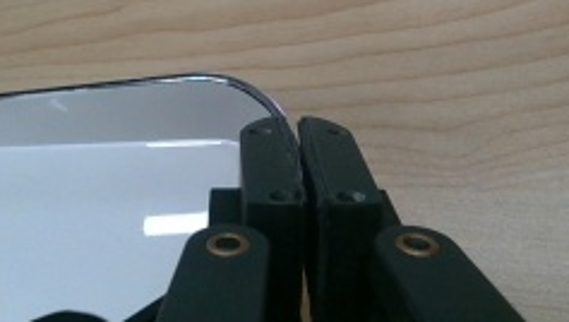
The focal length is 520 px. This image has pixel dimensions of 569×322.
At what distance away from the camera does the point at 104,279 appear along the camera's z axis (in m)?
0.151

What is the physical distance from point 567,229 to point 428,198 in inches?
1.31

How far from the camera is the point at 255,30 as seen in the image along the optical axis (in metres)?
0.187

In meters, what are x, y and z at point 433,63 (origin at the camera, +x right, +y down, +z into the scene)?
(0.046, -0.030, 0.163)

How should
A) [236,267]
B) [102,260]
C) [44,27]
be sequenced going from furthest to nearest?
[44,27] > [102,260] > [236,267]

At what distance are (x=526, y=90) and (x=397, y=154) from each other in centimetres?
4.1

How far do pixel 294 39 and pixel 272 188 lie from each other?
0.108 m

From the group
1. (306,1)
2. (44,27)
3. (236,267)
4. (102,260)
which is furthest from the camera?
(44,27)

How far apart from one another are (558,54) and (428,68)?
0.036 m

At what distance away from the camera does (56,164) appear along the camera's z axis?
17.8 cm

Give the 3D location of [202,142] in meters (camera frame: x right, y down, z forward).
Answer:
(-0.027, -0.006, 0.170)

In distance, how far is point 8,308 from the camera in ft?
0.518

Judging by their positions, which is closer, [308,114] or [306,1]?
[308,114]

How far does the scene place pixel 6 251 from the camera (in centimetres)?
16.7

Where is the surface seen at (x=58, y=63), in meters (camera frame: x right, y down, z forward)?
(-0.093, -0.040, 0.206)

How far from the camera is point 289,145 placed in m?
0.099

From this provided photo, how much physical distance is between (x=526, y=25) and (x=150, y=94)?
119 millimetres

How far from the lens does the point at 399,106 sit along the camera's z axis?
0.160 metres

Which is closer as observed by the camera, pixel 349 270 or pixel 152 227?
pixel 349 270

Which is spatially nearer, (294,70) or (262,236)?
(262,236)

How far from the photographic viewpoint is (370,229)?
0.261 feet

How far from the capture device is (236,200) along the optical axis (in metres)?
0.089

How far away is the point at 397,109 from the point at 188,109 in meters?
0.065
